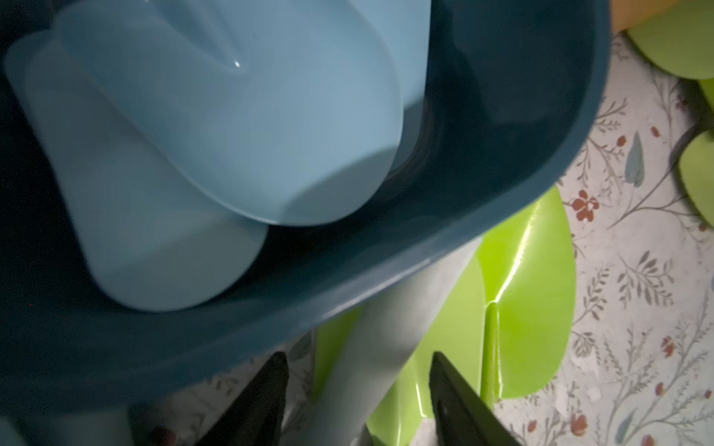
Which horizontal direction in the image must a gripper holding the green blade located at (528,289) go to deliver it to the pale blue handle located at (380,324), left or right? Answer: left
If a text caption were centered exactly between the pale blue handle located at (380,324) and the green blade located at (528,289), on which side of the caption would the green blade located at (528,289) be: left or right? Answer: right
